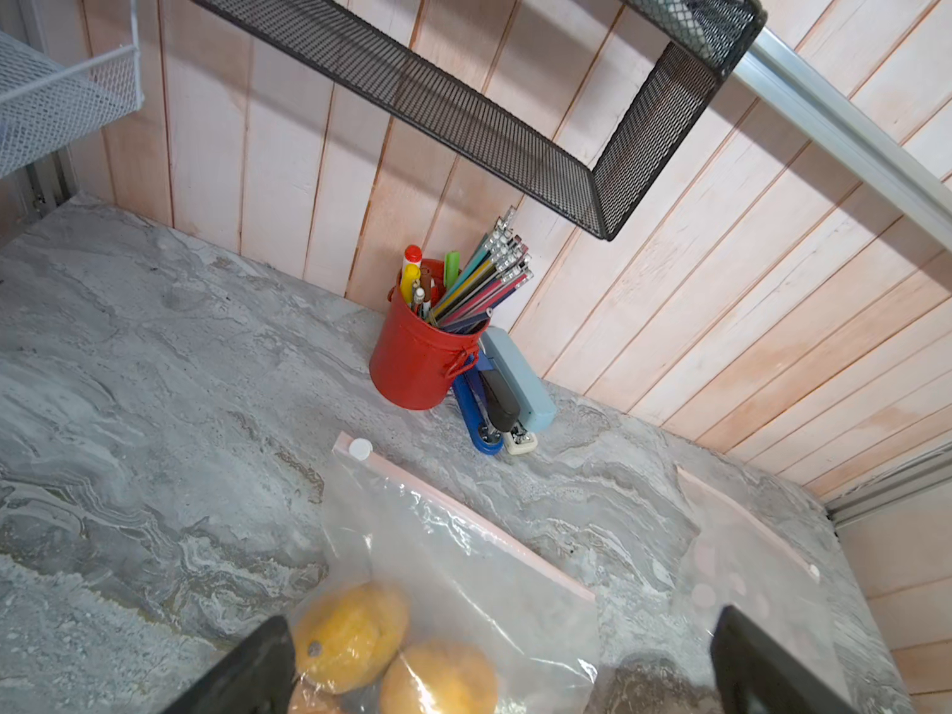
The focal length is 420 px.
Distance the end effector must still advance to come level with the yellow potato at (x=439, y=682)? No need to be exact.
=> roughly 3 inches
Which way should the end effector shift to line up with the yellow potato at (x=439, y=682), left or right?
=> left
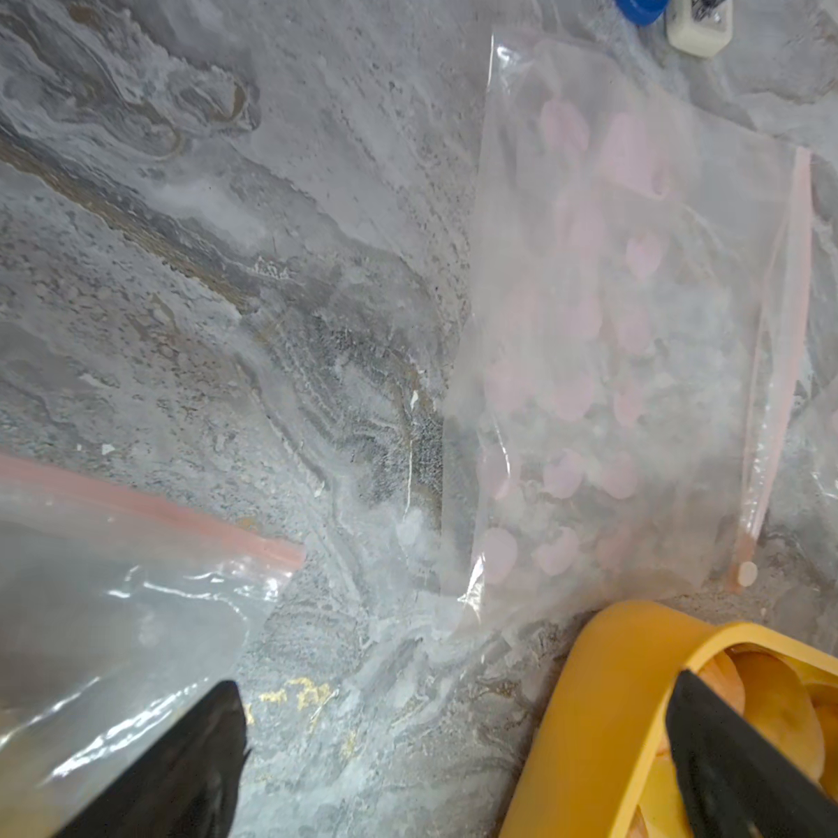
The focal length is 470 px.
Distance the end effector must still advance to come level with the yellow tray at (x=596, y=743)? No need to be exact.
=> roughly 2 inches
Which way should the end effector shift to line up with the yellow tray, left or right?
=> right
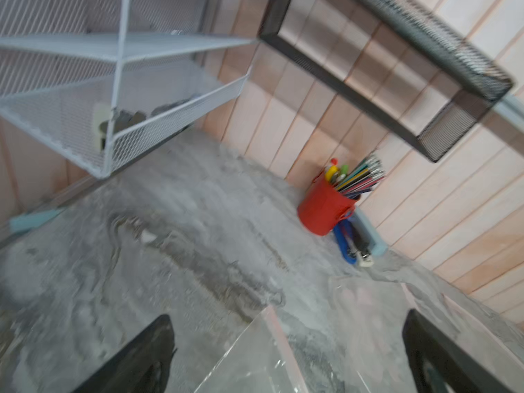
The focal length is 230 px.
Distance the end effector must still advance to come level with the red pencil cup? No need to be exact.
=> roughly 13 inches
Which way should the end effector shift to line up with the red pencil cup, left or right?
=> right
